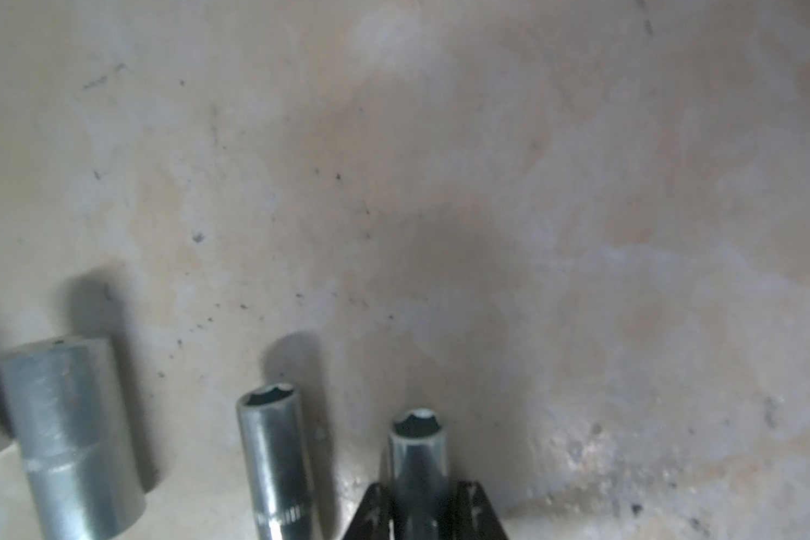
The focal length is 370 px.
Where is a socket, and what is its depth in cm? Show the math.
Position in the image: (419, 456)
Edge pixels: (395, 521), (450, 517)
Apparent size = sqrt((450 - 395)^2 + (521 - 517)^2) = 55 px
Physical size: about 1.3 cm
Distance = focal length * physical size / apparent size = 370 * 1.3 / 55 = 8.7 cm
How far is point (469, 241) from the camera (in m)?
0.089
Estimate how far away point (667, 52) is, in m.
0.081
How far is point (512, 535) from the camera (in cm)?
9.8
